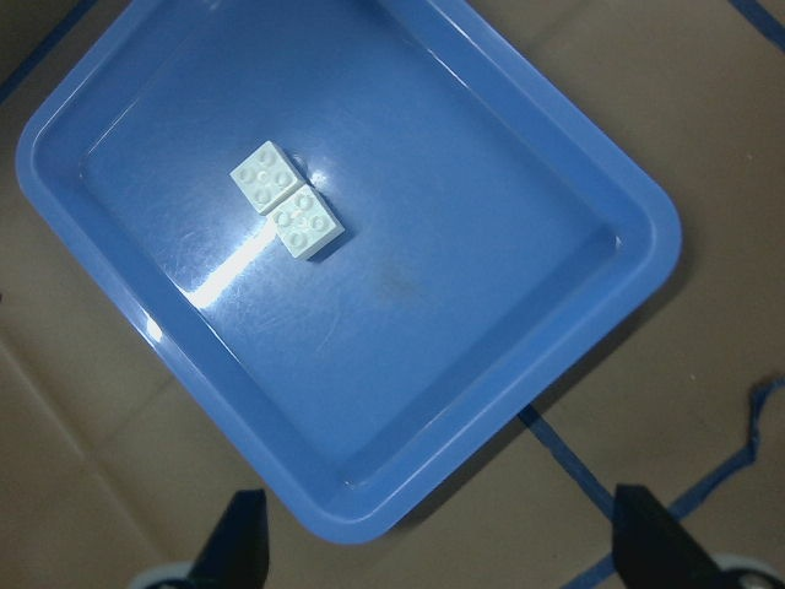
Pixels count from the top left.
How much more must the gripper move forward for its fingers to be level with the blue tray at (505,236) (meters)? Answer in a sentence. Counting only the direction the gripper points, the blue tray is ahead of the jaw tips by 0.176 meters.
How big is the sideways gap from the hand to the blue tray, and which way (meters)? Answer in a sentence. Centering the tool tip on the blue tray calls for a sideways translation of 0.051 meters right.
